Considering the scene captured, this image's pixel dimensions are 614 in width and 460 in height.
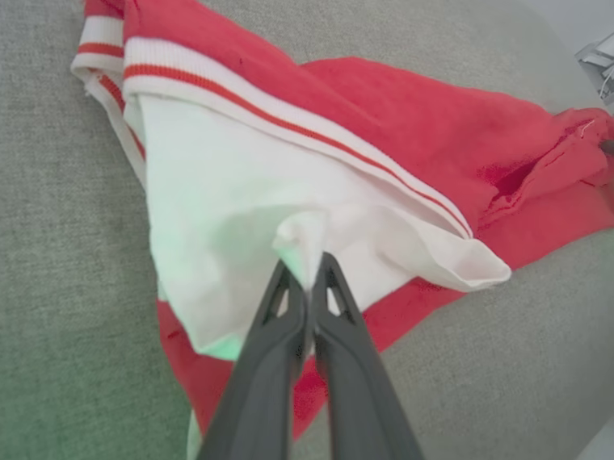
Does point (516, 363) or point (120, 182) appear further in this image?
point (516, 363)

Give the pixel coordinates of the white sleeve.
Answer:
(250, 193)

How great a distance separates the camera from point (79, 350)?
0.14 metres

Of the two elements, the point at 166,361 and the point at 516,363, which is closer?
the point at 166,361

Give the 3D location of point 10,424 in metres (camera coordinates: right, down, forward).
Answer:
(-0.089, 0.059, 0.123)

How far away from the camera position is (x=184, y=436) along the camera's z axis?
0.469 ft

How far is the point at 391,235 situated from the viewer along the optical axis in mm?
191

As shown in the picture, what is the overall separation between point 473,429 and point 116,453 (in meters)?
0.17

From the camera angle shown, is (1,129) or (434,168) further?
(434,168)

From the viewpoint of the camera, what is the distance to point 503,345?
0.24m

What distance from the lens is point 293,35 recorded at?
0.788ft

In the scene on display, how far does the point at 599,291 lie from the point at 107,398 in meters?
0.34

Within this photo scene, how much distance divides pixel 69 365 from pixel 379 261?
131 mm

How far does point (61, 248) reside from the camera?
0.473ft

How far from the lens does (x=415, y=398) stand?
195 mm

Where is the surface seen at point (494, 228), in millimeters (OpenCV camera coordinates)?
(127, -1, 266)

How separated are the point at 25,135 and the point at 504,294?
0.879 feet

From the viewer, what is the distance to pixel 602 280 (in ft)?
1.04
